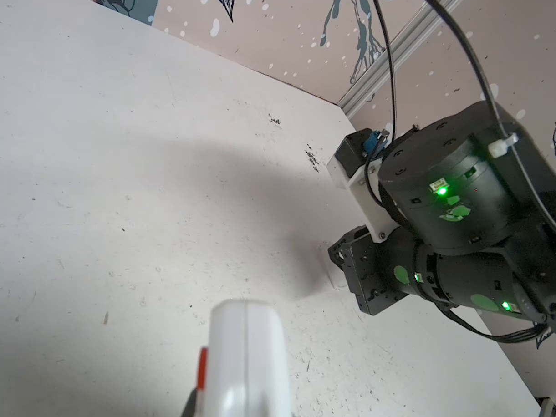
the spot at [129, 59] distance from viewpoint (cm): 38.3
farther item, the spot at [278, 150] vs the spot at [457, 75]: spot at [457, 75]
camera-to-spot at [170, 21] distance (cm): 51.7
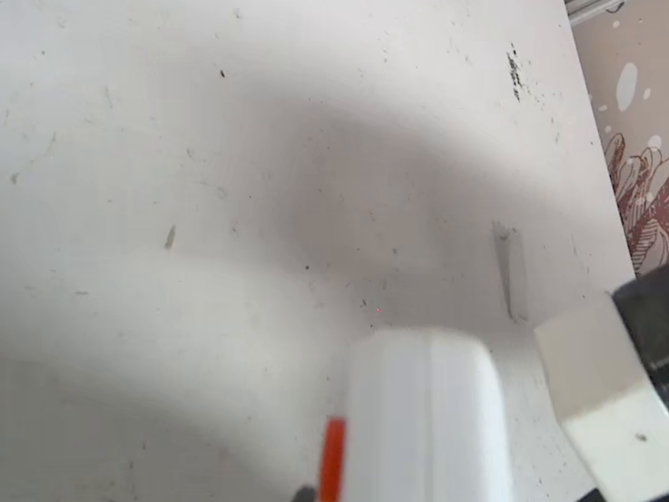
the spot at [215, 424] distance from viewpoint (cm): 21.3
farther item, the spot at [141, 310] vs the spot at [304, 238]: spot at [304, 238]
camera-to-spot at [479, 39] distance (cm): 50.3
